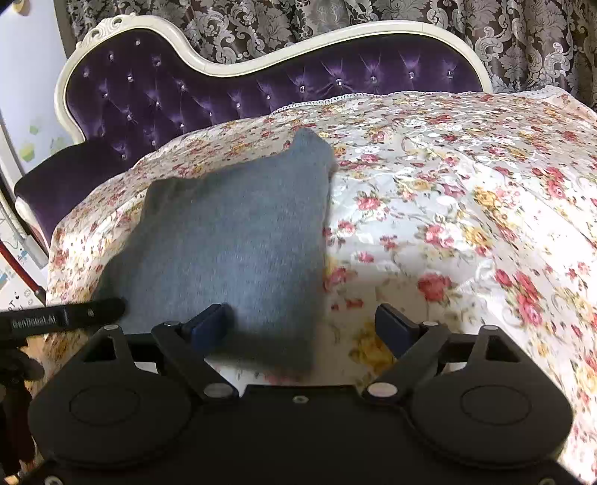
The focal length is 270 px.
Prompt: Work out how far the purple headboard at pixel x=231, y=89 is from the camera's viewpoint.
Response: 66.8cm

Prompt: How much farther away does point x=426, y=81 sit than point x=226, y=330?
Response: 40.1cm

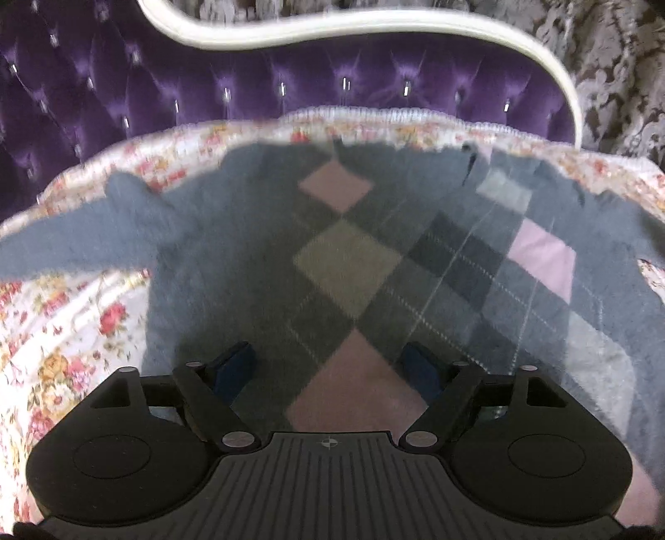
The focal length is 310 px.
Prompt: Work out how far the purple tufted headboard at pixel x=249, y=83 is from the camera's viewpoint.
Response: 40.0cm

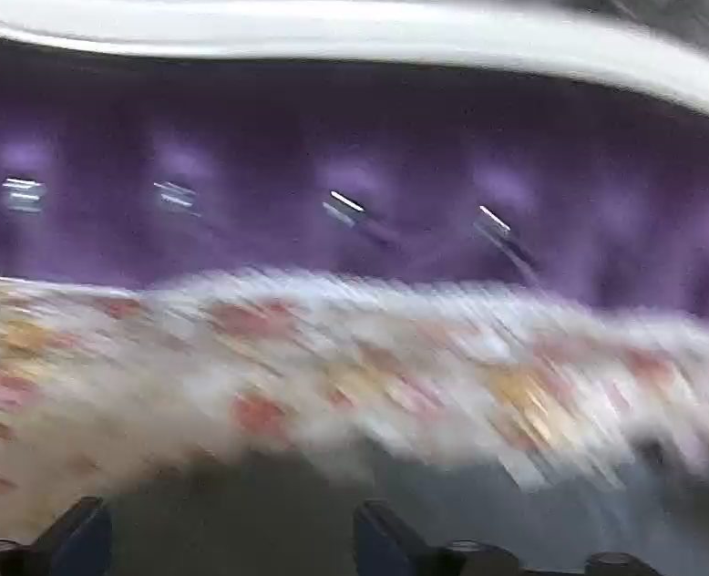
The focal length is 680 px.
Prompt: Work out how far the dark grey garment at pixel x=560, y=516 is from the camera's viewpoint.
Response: 26.2cm

